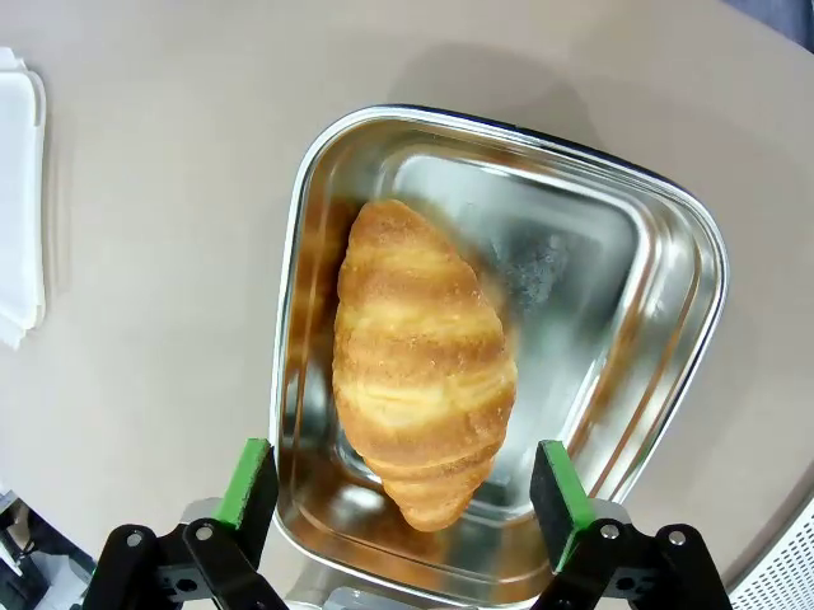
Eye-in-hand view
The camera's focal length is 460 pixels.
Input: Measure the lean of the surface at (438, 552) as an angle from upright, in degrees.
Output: Approximately 12 degrees.
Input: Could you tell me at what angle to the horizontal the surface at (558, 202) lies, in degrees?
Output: Approximately 3 degrees.
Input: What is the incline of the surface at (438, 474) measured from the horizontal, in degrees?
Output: Approximately 27 degrees.
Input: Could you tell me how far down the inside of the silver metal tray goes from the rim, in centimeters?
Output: Approximately 5.3 cm.
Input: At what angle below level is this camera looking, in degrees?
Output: Approximately 65 degrees.
